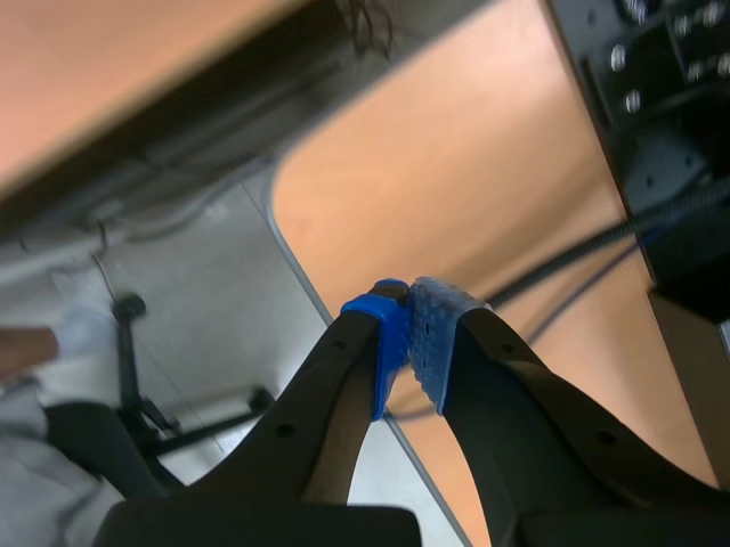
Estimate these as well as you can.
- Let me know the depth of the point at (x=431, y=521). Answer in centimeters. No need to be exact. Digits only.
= 140
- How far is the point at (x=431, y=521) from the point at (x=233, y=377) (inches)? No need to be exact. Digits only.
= 30
